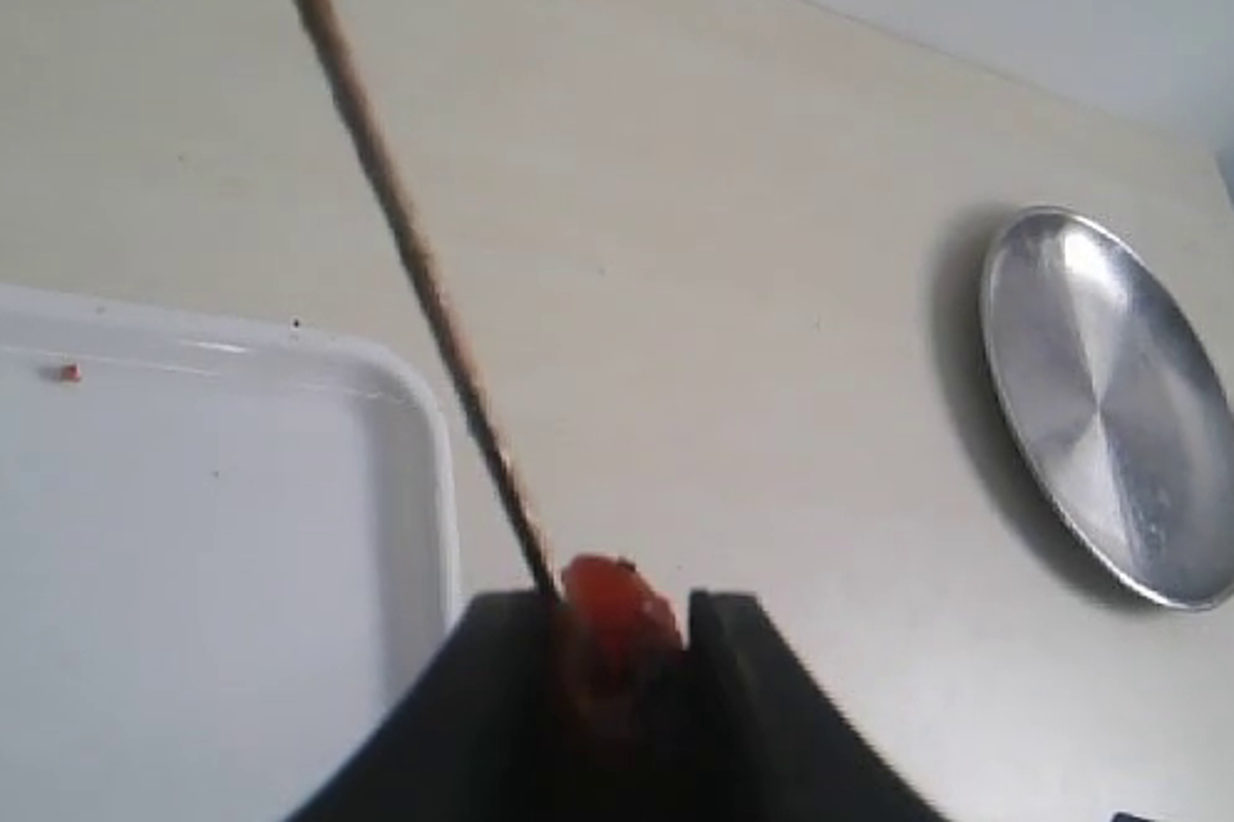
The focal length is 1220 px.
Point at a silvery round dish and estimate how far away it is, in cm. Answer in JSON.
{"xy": [1108, 393], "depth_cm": 60.5}
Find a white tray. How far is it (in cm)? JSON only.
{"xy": [132, 597], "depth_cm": 29.0}
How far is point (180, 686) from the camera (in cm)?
28.9
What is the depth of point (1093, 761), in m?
0.49
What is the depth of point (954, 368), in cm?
54.0
